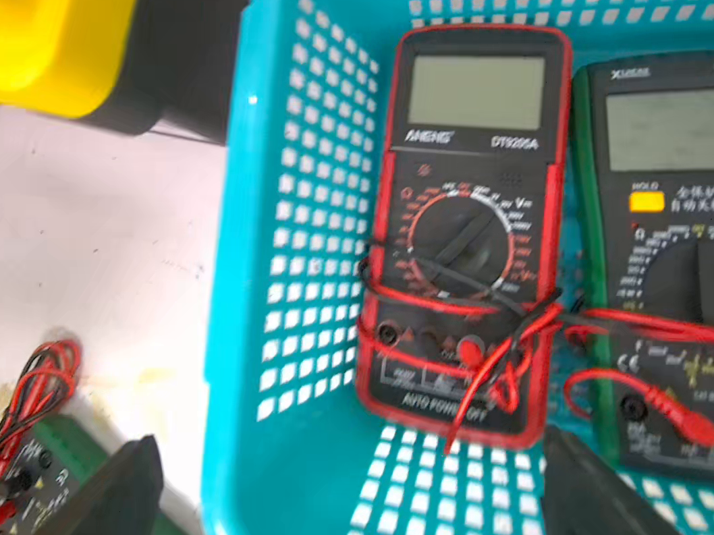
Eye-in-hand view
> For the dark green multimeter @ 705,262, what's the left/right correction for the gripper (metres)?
Best guess: 0.145 metres to the right.
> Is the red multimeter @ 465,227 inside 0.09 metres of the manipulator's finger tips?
no
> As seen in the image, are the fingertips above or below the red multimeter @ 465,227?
In the image, the fingertips are below the red multimeter @ 465,227.
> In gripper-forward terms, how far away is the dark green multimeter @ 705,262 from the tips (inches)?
The dark green multimeter @ 705,262: 3.7 inches.
